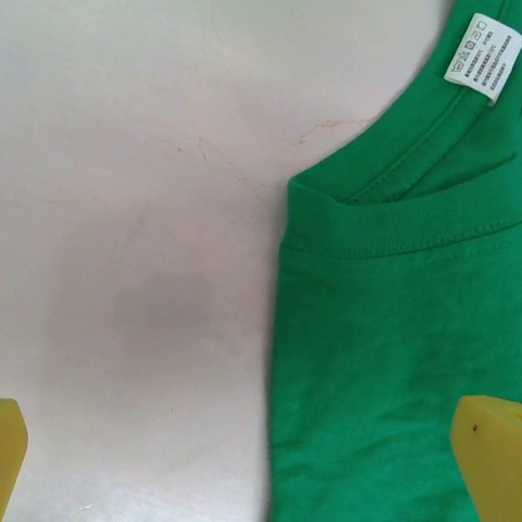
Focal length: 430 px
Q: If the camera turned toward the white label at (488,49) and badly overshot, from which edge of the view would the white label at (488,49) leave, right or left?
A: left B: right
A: A
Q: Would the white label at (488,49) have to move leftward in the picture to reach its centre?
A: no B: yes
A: B
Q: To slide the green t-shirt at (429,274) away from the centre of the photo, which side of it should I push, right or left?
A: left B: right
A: A
